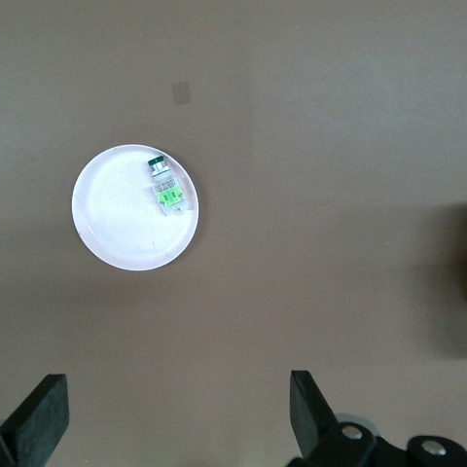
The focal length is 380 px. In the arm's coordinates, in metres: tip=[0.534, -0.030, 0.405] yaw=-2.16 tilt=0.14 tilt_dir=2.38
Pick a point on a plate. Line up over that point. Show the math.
Plate: pixel (123, 226)
Where the gripper would land: (204, 218)
Offset right in the image ≈ -0.123 m
Offset up in the image ≈ -0.009 m
Image right, in the arm's axes = (cos(yaw), sin(yaw)) = (cos(-2.16), sin(-2.16)) = (-0.556, -0.831)
Image up, in the arm's axes = (-sin(yaw), cos(yaw)) = (0.831, -0.556)
Move = offset right · image right + offset up · image up = -0.123 · (-0.556, -0.831) + (-0.009) · (0.831, -0.556) = (0.061, 0.107) m
Goal = tip + move = (0.534, -0.030) + (0.061, 0.107) = (0.595, 0.077) m
Length of the move = √(0.061² + 0.107²) = 0.123 m
Lined up to begin with (within 0.02 m)? 0.123 ≥ 0.02, so no
